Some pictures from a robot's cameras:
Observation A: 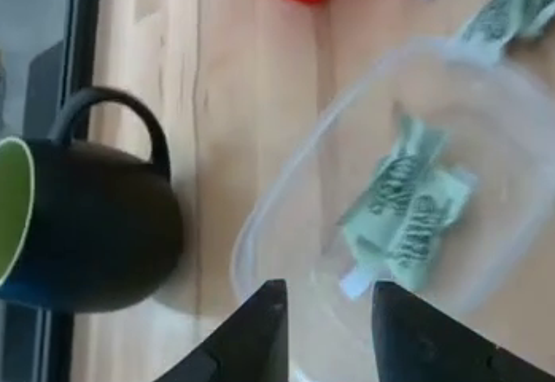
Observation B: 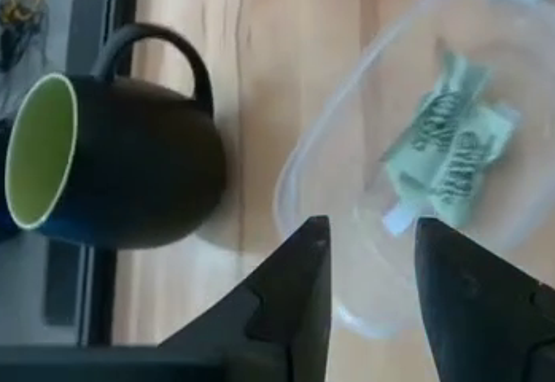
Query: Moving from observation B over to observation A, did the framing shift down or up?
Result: up
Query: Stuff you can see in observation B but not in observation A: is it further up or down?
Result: down
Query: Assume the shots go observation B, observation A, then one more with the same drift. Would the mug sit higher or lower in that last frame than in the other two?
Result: lower
